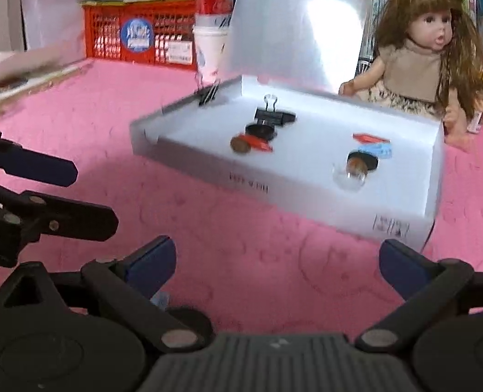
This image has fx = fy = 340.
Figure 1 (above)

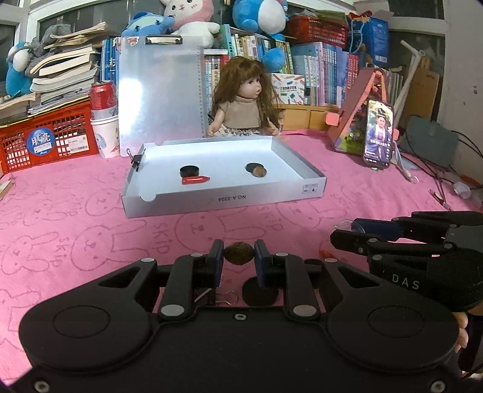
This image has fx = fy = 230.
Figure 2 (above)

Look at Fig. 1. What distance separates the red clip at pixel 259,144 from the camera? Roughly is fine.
about 0.36 m
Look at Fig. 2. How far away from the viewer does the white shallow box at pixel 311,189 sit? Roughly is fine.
about 0.33 m
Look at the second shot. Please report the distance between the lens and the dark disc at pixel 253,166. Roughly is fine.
about 0.42 m
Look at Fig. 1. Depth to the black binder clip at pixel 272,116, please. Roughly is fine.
about 0.41 m
